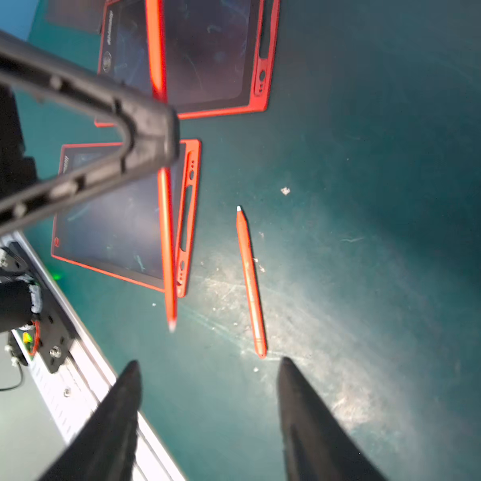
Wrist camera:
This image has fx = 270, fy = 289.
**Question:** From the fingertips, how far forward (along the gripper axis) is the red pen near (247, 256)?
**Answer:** About 0.133 m along the axis.

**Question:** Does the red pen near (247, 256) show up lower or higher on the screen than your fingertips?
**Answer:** The red pen near (247, 256) is higher in the picture.

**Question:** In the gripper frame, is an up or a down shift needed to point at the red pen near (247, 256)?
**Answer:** The gripper should go down.

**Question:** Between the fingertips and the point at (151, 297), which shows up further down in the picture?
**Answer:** The fingertips are further down in the picture.

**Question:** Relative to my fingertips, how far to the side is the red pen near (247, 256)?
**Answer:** Should be 0.036 m to the right.

